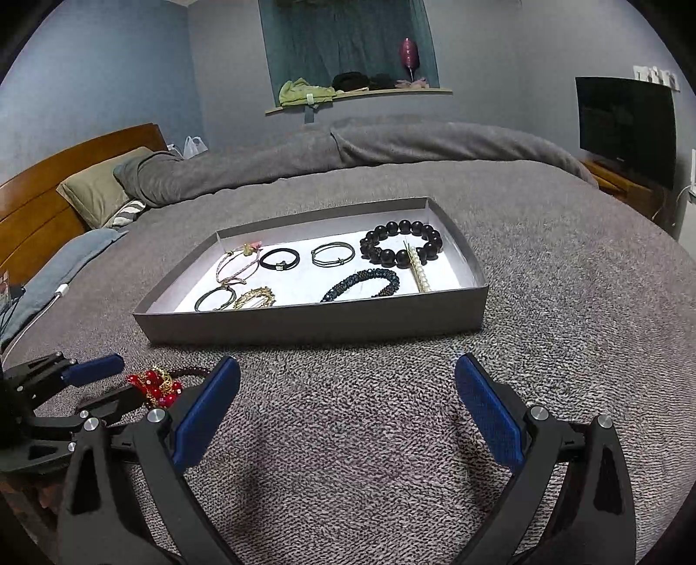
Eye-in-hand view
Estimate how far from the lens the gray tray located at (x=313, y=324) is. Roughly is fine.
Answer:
approximately 168 millimeters
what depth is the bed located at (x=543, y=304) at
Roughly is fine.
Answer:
approximately 162 millimeters
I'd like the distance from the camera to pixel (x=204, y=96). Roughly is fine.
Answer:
approximately 1824 millimeters
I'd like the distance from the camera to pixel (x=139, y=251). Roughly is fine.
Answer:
approximately 502 millimeters
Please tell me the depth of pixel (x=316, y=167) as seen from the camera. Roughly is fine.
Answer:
approximately 737 millimeters
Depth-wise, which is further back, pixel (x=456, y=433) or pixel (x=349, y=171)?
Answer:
pixel (x=349, y=171)
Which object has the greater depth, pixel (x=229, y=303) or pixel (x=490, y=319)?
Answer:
pixel (x=229, y=303)
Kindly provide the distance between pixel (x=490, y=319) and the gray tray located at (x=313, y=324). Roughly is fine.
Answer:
approximately 120 millimeters
